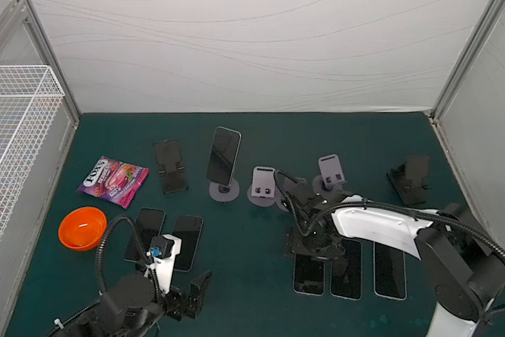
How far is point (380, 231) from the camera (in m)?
0.587
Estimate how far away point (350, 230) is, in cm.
66.6
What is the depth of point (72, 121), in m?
1.247
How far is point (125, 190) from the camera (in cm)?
103.0
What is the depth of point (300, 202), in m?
0.763
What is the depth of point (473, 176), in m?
1.126
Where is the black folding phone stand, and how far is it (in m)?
(173, 165), 1.044 m
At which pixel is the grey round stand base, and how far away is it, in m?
(220, 192), 1.054 m
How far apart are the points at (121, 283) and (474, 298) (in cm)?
47.6
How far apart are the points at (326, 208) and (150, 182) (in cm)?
56.7
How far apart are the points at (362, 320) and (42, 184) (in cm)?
92.3
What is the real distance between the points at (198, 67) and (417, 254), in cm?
82.5
